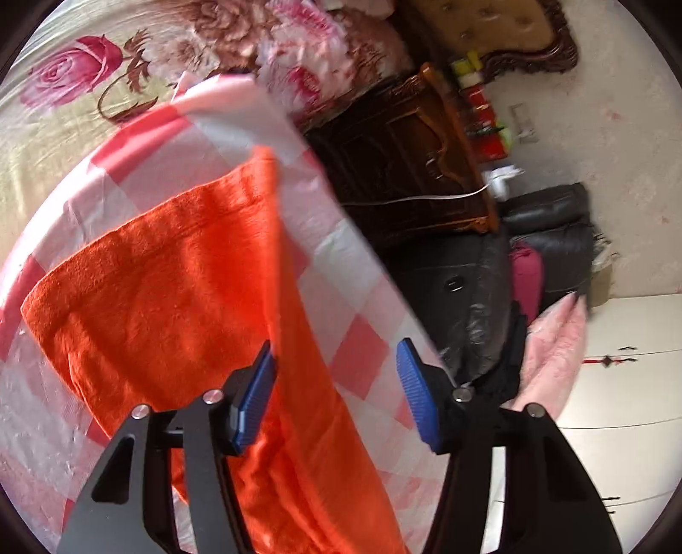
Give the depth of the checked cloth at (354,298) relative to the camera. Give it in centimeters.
It's about 20.6 centimeters away.

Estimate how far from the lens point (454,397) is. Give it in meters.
Maybe 0.073 meters.

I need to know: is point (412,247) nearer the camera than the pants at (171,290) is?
No

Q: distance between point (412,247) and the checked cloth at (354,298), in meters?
Just about 0.788 meters.

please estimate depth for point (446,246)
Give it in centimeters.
Roughly 85.3 centimeters from the viewpoint.

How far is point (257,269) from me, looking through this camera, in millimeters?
Close to 126 millimeters.

